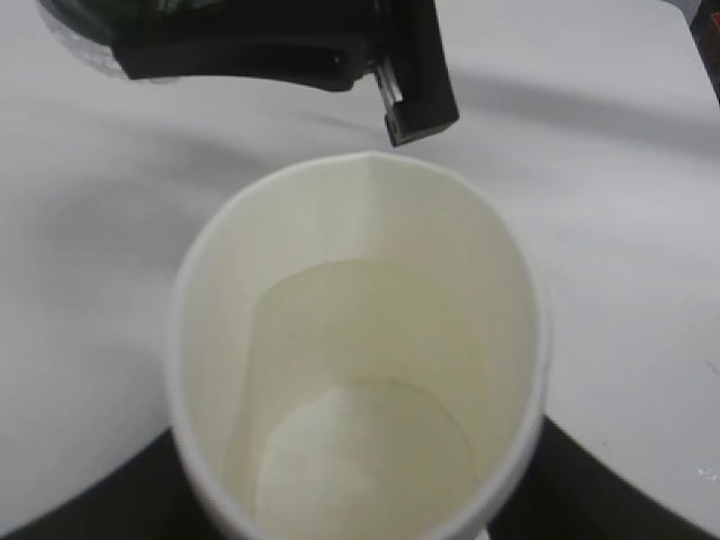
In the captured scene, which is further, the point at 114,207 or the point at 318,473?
the point at 114,207

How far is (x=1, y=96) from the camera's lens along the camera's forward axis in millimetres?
338

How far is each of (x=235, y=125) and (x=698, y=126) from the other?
0.303 metres

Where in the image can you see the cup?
[360,360]

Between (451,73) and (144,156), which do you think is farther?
(451,73)

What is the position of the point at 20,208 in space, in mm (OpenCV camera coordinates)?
(-160, -20, 263)

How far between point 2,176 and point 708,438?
1.086 ft

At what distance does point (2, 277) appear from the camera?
0.757 ft

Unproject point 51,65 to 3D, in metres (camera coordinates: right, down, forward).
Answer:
(-0.206, -0.124, 0.372)

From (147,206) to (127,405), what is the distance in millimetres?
112

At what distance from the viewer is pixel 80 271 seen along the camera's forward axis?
0.236 metres

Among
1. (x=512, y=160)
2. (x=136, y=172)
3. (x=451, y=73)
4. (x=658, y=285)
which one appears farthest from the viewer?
(x=451, y=73)

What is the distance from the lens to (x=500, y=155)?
12.95 inches

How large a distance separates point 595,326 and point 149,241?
19.9 cm

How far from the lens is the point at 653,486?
184 mm

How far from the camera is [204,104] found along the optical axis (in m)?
0.348

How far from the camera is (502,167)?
320 millimetres

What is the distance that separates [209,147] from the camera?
1.027ft
